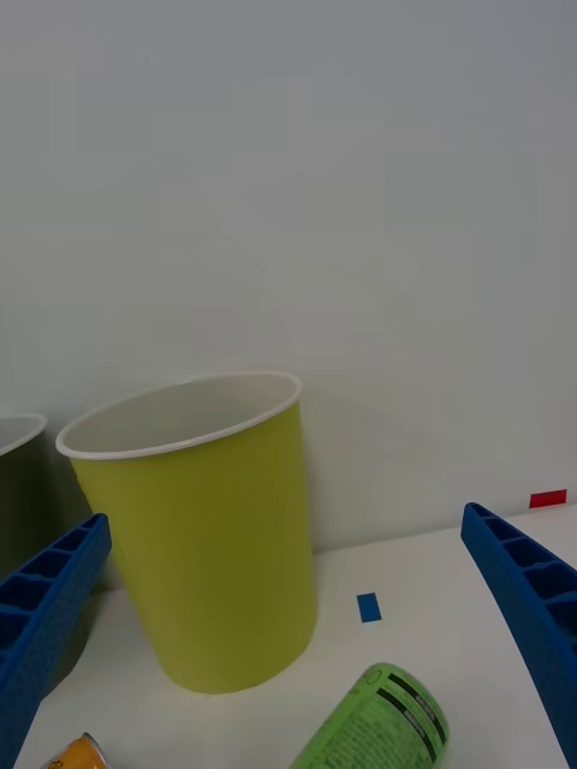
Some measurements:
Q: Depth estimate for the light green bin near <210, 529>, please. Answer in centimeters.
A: 33.8 cm
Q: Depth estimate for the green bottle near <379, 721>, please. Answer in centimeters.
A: 27.4 cm
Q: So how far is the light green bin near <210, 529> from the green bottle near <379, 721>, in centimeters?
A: 15.7 cm
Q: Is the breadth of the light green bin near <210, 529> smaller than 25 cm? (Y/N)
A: Y
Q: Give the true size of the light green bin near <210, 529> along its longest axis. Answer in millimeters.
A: 283 mm
